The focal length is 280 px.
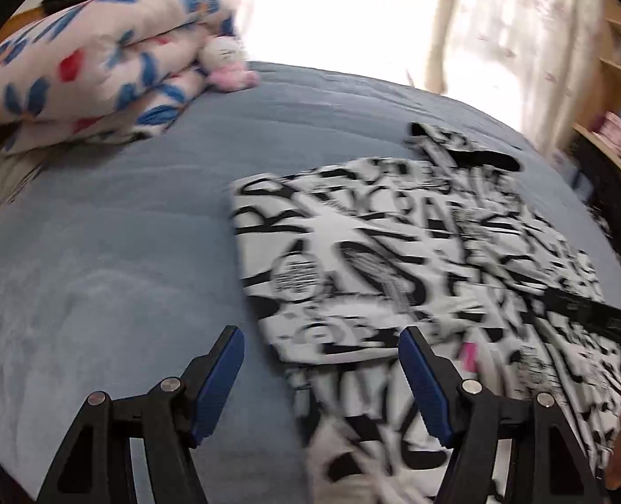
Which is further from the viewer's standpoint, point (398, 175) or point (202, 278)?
point (398, 175)

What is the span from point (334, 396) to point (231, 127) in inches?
21.20

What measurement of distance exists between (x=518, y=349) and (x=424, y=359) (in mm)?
261

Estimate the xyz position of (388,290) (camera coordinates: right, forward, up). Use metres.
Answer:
(0.076, 0.260, -0.038)

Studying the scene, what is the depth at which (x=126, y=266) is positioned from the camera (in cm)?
25.8

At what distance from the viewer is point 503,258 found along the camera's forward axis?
0.332 metres

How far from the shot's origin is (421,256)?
0.311 meters

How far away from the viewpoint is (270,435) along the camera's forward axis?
0.172 m

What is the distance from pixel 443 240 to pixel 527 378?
0.223 meters

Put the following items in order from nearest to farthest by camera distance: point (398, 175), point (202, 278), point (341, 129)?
point (202, 278)
point (398, 175)
point (341, 129)

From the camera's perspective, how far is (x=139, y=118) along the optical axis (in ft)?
1.492

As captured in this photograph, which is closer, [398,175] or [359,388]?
[359,388]

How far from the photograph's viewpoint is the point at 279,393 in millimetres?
198

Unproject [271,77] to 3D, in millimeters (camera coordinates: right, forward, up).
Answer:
(-136, 803, 599)

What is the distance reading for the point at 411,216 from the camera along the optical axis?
387 millimetres

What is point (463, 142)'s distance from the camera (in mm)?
610

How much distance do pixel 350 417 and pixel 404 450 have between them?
5.2 centimetres

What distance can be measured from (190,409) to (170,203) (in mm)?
339

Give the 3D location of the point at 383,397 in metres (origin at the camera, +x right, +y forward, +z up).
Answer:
(0.059, 0.197, -0.119)

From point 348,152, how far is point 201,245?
337 mm

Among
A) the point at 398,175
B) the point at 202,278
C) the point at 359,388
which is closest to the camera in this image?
the point at 359,388

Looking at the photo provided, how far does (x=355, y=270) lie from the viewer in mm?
263

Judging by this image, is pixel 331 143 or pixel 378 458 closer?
pixel 378 458
